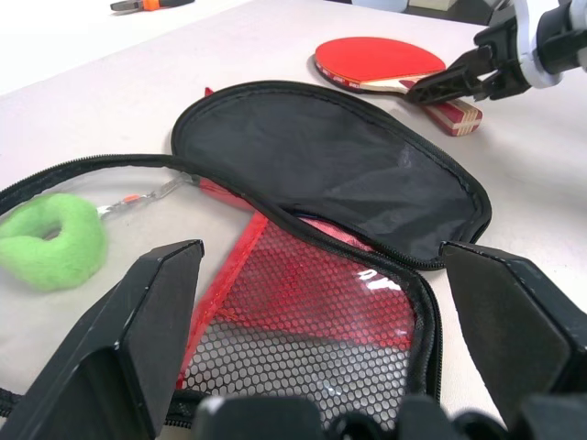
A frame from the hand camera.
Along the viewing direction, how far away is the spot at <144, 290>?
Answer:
6.8 cm, roughly.
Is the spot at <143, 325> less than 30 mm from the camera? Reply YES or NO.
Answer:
NO
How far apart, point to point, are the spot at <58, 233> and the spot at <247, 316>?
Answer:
approx 11.5 cm
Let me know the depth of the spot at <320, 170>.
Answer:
Depth: 28.0 cm.
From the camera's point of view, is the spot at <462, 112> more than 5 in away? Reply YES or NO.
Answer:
YES
